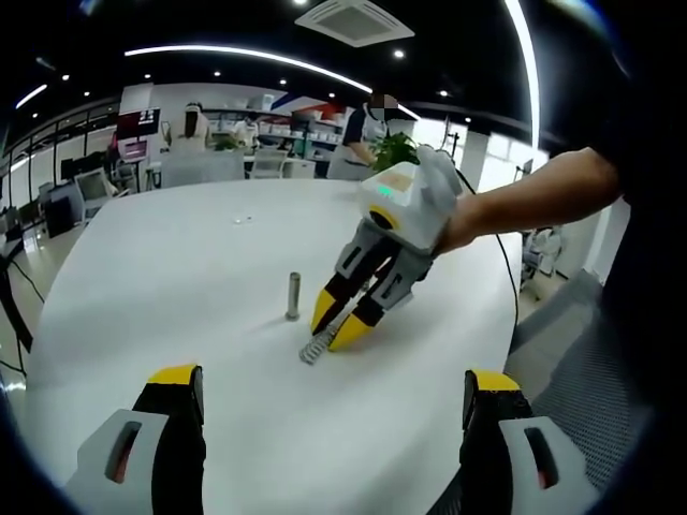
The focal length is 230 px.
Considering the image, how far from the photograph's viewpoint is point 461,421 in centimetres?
15.2

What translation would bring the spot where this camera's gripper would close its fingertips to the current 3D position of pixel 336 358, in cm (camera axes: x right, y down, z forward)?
(-0.8, 3.3, 9.6)

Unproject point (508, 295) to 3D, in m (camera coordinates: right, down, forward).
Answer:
(0.363, 0.064, 0.392)

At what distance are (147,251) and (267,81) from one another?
17.285 feet

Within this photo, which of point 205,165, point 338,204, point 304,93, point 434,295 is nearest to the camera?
point 434,295

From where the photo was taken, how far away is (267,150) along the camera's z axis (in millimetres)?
2621

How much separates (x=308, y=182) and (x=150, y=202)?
804 millimetres

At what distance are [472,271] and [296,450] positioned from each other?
497 mm

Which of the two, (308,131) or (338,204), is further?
(308,131)

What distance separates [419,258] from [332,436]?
0.555 feet

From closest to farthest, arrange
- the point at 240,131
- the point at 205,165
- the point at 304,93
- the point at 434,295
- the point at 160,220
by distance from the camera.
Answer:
the point at 434,295, the point at 160,220, the point at 205,165, the point at 240,131, the point at 304,93

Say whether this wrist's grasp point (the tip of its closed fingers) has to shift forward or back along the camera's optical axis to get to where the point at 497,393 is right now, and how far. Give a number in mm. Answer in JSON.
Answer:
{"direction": "back", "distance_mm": 46}

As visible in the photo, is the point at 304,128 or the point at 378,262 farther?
the point at 304,128

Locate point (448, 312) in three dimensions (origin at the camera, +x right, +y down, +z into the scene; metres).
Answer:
(0.161, 0.070, 0.309)

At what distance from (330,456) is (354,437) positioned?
0.086 ft

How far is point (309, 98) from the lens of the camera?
4.237 meters

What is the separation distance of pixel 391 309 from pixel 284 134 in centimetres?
504.7

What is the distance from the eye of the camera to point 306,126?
11.249 feet

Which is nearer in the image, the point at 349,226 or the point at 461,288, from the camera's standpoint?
the point at 461,288

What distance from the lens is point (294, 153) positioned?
374.5 centimetres

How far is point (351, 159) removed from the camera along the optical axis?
1.536 m

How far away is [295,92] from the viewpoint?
401.5cm

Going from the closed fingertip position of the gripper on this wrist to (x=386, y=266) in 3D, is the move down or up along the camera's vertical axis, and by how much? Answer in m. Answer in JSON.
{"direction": "up", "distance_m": 0.058}

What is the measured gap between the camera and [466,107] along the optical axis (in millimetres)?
3429

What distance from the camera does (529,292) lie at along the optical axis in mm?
2321

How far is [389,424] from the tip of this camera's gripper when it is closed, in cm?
8.9

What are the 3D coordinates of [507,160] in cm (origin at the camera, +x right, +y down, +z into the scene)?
(364.8, -231.4, 358.1)
